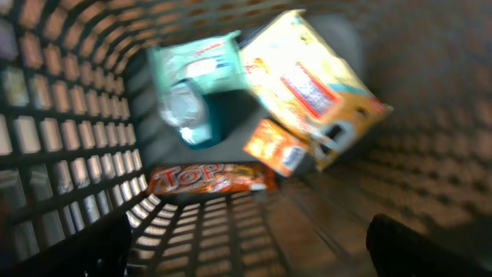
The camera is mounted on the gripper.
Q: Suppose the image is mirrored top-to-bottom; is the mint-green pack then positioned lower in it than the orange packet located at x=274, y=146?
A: yes
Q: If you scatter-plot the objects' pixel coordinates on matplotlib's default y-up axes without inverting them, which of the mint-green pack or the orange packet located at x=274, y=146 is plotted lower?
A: the mint-green pack
